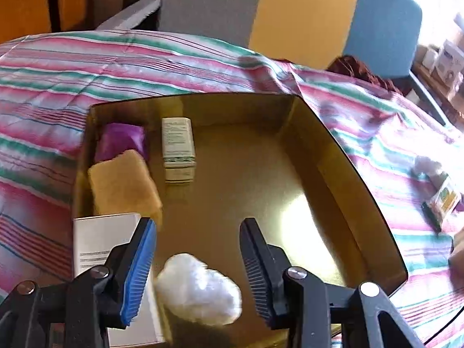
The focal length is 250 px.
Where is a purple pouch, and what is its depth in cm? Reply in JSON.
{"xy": [121, 141], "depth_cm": 26.1}
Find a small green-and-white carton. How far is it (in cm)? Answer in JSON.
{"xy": [178, 149], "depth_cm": 25.7}
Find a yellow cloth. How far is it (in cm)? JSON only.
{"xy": [123, 184], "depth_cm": 21.6}
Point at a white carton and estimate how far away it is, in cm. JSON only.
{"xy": [104, 240], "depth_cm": 16.0}
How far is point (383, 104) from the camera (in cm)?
40.6
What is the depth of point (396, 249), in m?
0.172
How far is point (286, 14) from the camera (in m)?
0.793
